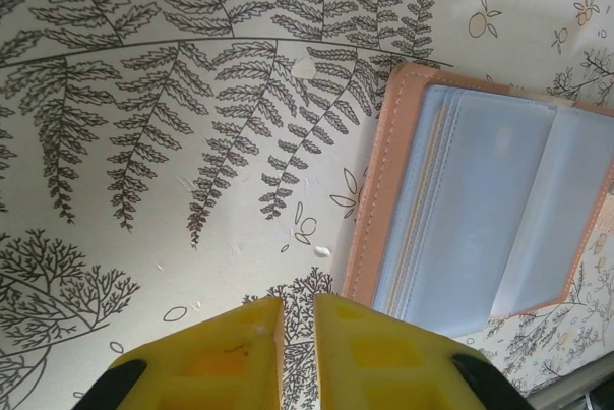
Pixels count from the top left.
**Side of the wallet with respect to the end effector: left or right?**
Measured against the claw, the wallet lies right.

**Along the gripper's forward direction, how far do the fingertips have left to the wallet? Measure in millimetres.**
Looking down the gripper's axis, the fingertips are behind the wallet by 56 millimetres.

